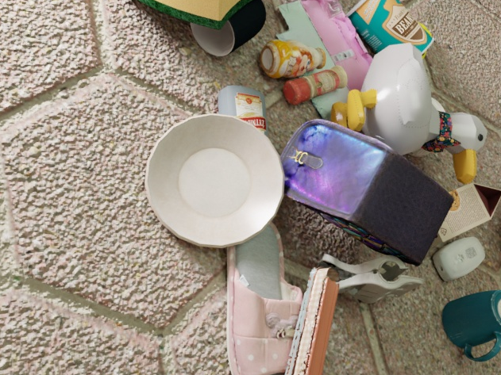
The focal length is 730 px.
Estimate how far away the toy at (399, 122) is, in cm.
121.8
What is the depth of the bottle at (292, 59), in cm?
119.8
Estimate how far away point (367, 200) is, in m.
1.006
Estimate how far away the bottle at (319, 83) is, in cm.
120.6
